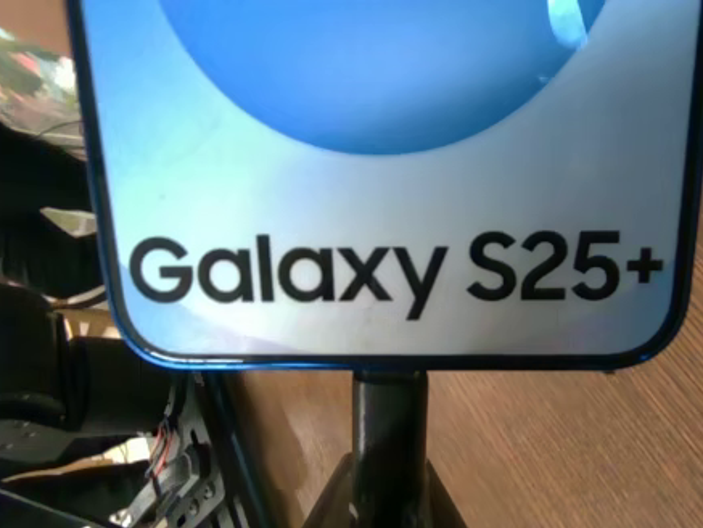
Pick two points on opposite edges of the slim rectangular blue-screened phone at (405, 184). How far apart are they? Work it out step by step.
Physical size ≈ 7.5 cm
Endpoints: (94, 184), (700, 184)
Size in pixels = 700 − 94 = 606 px
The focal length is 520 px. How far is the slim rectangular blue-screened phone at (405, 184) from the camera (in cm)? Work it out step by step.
Distance = focal length × physical size / size in pixels = 520 × 7.5 / 606 = 6.4 cm
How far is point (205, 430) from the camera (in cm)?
32.5
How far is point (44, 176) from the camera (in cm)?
125.4
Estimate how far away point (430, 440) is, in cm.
25.4
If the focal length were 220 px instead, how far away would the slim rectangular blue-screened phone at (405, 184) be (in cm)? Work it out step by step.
Distance = focal length × physical size / size in pixels = 220 × 7.5 / 606 = 2.7 cm
